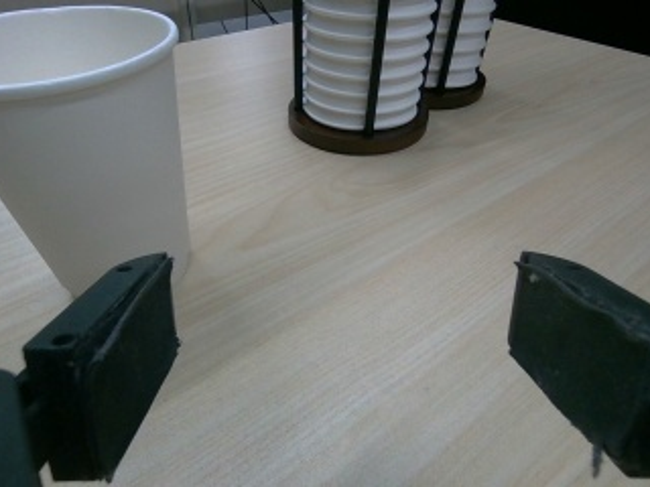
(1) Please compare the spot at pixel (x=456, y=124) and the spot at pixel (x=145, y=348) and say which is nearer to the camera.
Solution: The spot at pixel (x=145, y=348), I think.
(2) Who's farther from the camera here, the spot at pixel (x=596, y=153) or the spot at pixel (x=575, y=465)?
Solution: That would be the spot at pixel (x=596, y=153).
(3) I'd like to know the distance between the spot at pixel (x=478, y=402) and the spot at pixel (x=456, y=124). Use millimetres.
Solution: Somewhere around 241 millimeters.
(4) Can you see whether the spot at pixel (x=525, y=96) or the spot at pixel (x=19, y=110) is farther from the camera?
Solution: The spot at pixel (x=525, y=96) lies farther out.
